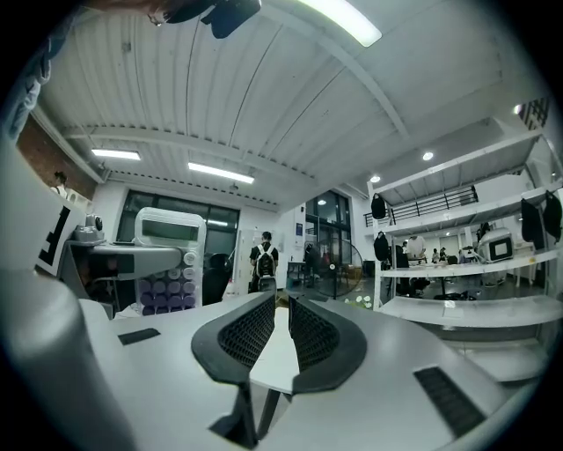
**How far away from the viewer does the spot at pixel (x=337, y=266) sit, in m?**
About 1.609 metres.

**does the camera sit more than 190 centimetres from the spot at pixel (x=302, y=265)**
Yes.

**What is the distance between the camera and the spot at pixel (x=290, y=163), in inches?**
About 93.4 inches.

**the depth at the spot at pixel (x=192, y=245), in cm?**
About 15.8 centimetres.

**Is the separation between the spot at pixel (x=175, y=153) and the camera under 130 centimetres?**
No.

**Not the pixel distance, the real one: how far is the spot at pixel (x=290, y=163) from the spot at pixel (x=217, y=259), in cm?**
About 209.1 centimetres.

